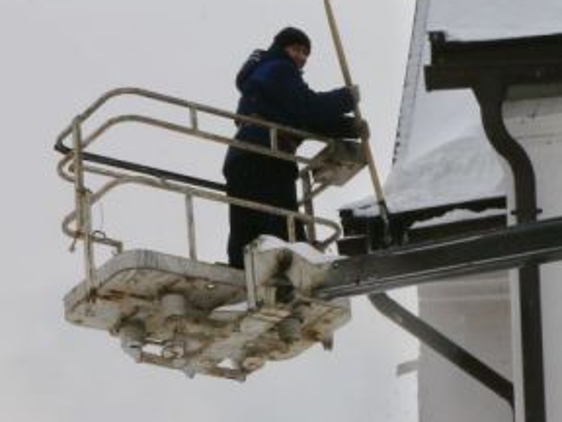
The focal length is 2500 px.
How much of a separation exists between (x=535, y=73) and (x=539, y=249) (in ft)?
9.75

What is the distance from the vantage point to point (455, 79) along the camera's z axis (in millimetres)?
11254

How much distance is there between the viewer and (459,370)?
12.7 m

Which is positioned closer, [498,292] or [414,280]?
[414,280]

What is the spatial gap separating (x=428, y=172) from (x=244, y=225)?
1157 millimetres

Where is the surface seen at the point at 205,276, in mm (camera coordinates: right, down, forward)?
(-318, 277, 10576)

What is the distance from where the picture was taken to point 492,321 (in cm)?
1280

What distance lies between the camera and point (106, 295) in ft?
34.7

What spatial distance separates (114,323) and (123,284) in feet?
1.38

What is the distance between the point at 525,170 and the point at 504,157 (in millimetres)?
121

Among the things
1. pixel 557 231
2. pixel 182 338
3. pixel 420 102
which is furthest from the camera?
pixel 420 102

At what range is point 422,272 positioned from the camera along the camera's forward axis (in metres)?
8.97

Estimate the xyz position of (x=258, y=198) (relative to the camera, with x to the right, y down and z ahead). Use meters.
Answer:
(-0.10, -0.06, 11.64)

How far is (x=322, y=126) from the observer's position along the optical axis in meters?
11.5

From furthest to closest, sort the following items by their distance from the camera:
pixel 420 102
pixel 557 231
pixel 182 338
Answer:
1. pixel 420 102
2. pixel 182 338
3. pixel 557 231

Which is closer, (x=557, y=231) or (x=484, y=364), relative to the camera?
(x=557, y=231)

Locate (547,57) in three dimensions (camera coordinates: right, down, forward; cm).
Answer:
(119, -68, 1115)

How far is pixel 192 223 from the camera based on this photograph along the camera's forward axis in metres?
11.1

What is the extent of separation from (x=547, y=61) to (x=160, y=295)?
2049 millimetres

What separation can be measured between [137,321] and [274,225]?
3.70 feet

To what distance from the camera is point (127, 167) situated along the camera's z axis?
11336mm

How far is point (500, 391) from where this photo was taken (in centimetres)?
1222

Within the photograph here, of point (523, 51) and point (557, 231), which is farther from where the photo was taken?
point (523, 51)
